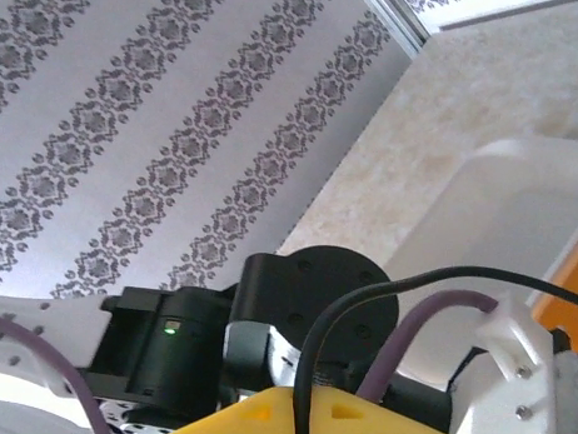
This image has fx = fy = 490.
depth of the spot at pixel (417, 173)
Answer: 66.1 centimetres.
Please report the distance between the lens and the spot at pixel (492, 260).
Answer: 48.0 centimetres.
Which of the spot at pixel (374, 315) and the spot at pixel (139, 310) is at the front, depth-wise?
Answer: The spot at pixel (374, 315).
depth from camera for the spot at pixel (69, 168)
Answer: 72.0 centimetres.
